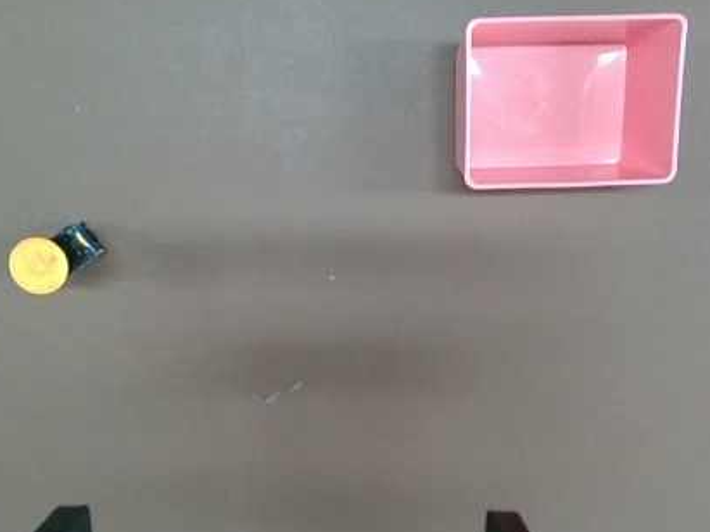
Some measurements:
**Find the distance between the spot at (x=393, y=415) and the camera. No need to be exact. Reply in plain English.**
Looking through the camera, the spot at (x=393, y=415) is about 56 cm away.

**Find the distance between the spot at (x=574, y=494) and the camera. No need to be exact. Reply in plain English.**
Looking through the camera, the spot at (x=574, y=494) is about 58 cm away.

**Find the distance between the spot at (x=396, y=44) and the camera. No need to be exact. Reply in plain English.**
Looking through the camera, the spot at (x=396, y=44) is about 50 cm away.

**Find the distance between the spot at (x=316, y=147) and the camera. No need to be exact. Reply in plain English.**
Looking through the camera, the spot at (x=316, y=147) is about 51 cm away.

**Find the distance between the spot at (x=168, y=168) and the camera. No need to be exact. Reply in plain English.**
Looking through the camera, the spot at (x=168, y=168) is about 51 cm away.

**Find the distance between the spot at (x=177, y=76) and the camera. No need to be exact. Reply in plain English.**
Looking through the camera, the spot at (x=177, y=76) is about 49 cm away.

